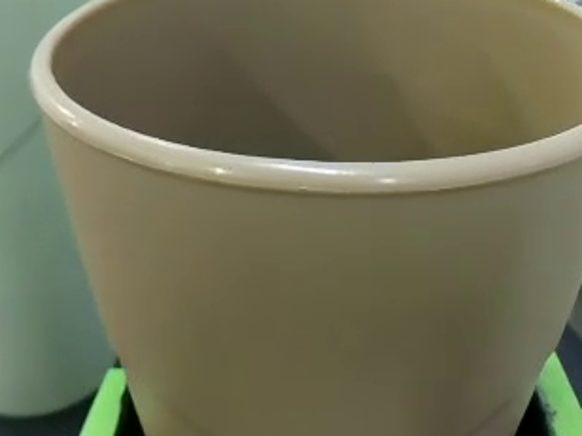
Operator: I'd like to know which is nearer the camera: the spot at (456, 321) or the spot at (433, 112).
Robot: The spot at (456, 321).
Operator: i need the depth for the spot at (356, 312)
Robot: 2.6 inches.
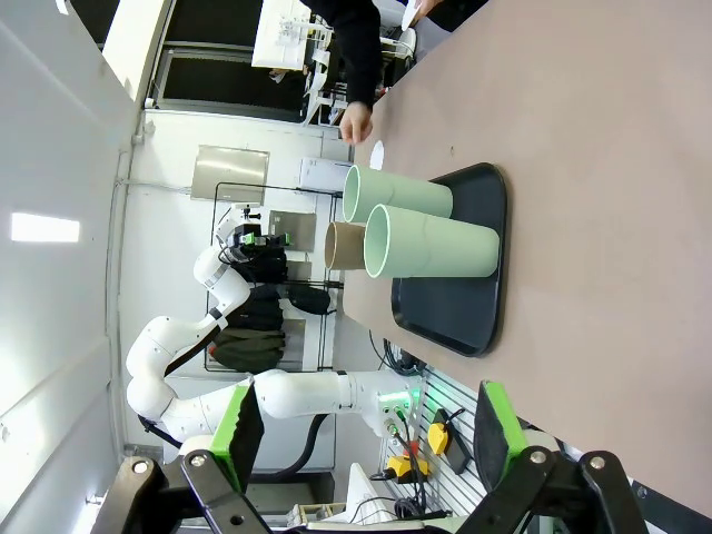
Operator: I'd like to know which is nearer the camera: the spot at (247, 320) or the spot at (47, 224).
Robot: The spot at (47, 224).
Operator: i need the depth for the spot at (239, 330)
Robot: 152.6 inches.
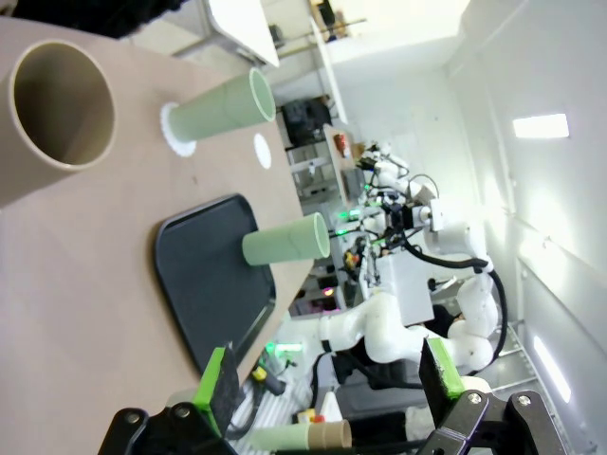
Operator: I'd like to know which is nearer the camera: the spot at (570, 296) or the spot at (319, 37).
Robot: The spot at (570, 296).
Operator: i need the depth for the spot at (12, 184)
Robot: 6.3 inches.
